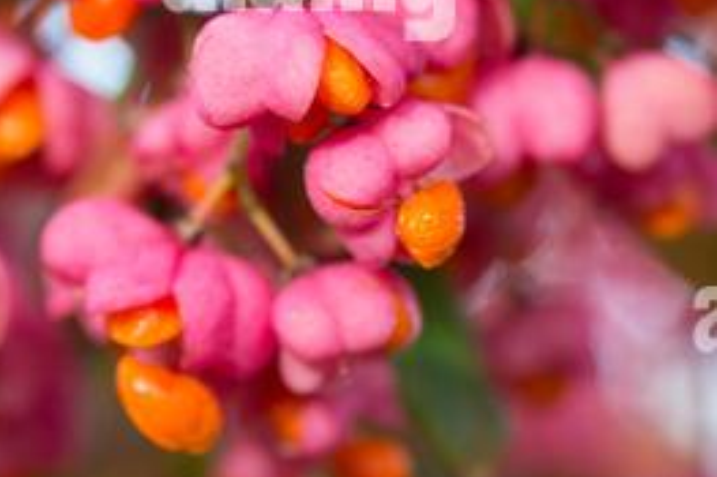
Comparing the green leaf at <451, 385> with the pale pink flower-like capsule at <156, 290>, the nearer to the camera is the pale pink flower-like capsule.
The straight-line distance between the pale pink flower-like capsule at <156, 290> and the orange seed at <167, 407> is 0.7 cm.
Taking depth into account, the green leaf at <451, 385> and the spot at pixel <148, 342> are 4.4 cm apart.
